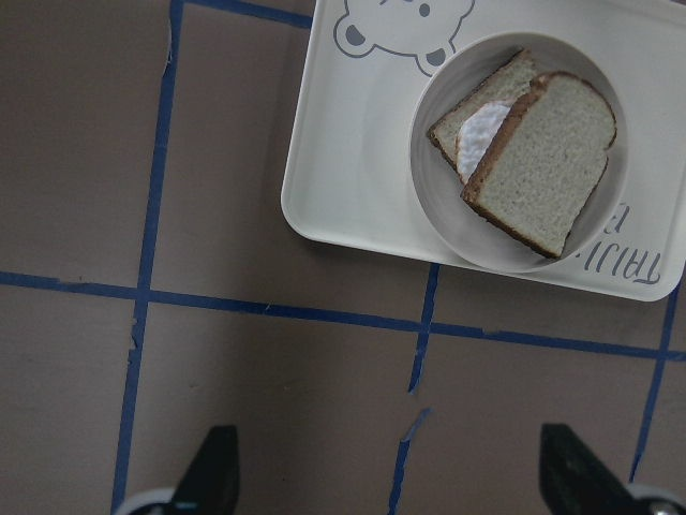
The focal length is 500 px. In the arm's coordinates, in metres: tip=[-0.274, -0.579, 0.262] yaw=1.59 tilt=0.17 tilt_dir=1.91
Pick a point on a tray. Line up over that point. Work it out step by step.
Tray: pixel (375, 53)
Spot straight below the gripper: (311, 310)
Error right in the image ≈ 0.057 m
Error up in the image ≈ 0.213 m
Image right, in the arm's axes = (cos(yaw), sin(yaw)) = (cos(1.59), sin(1.59)) = (-0.019, 1.000)
Image up, in the arm's axes = (-sin(yaw), cos(yaw)) = (-1.000, -0.019)
Move = error right * image right + error up * image up = 0.057 * (-0.019, 1.000) + 0.213 * (-1.000, -0.019) = (-0.214, 0.053) m
Goal = tip + move = (-0.274, -0.579) + (-0.214, 0.053) = (-0.488, -0.526) m
Distance to move = sqrt((-0.214)^2 + 0.053^2) = 0.220 m
Lined up to begin with (within 0.02 m)? 0.220 >= 0.02, so no
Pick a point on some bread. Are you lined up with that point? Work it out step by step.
Bread: pixel (539, 171)
Spot straight below the gripper: (311, 310)
Error right in the image ≈ 0.180 m
Error up in the image ≈ 0.111 m
Image right, in the arm's axes = (cos(yaw), sin(yaw)) = (cos(1.59), sin(1.59)) = (-0.019, 1.000)
Image up, in the arm's axes = (-sin(yaw), cos(yaw)) = (-1.000, -0.019)
Move = error right * image right + error up * image up = 0.180 * (-0.019, 1.000) + 0.111 * (-1.000, -0.019) = (-0.114, 0.178) m
Goal = tip + move = (-0.274, -0.579) + (-0.114, 0.178) = (-0.388, -0.401) m
Distance to move = sqrt((-0.114)^2 + 0.178^2) = 0.211 m
Lined up (within 0.02 m)? 0.211 >= 0.02, so no
